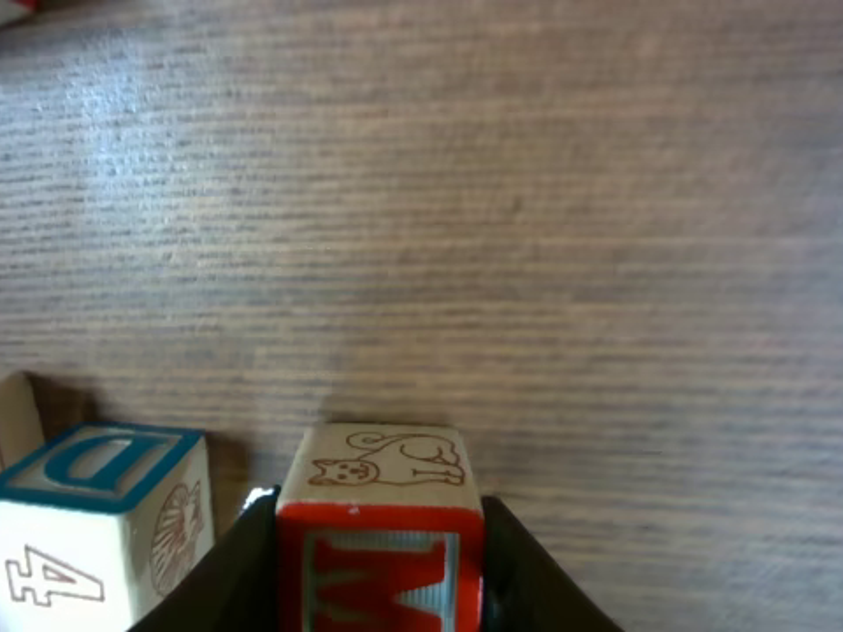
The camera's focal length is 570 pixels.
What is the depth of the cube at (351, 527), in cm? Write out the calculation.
Actual size ≈ 2.9 cm
Edge pixels: (278, 527), (483, 527)
Size in the image = 483 - 278 = 205 px
Distance = focal length × actual size / size in the image = 570 × 2.9 / 205 = 8.1 cm
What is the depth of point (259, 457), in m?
0.117
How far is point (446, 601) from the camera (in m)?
0.083
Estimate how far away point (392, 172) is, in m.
0.098
